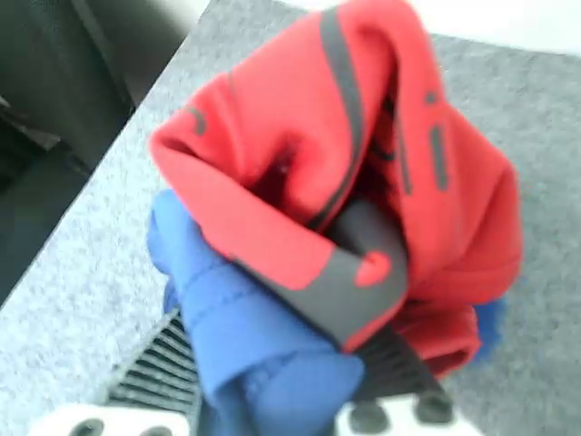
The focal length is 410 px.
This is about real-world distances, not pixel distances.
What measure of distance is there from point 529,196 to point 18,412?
387 mm

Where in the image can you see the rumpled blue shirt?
(245, 335)

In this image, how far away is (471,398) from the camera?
27.6cm

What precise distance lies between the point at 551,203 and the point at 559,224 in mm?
15

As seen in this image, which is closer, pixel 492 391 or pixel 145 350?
pixel 145 350

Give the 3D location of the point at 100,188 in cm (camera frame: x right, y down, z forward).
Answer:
(-13.5, -2.0, 30.9)

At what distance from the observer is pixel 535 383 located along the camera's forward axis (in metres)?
0.277

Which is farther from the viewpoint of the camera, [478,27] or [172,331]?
[478,27]

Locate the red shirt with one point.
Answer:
[363,137]

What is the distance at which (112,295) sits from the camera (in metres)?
0.294

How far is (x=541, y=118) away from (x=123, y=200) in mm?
305

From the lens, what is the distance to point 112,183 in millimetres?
309

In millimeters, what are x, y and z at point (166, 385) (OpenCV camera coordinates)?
(-24, 36, 87)

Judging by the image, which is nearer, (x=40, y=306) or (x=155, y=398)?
(x=155, y=398)

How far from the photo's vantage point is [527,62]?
299mm

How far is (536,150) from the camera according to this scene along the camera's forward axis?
0.957 ft

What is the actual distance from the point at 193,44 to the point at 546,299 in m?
0.317

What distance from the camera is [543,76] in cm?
29.6

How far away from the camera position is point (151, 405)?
3.25 inches
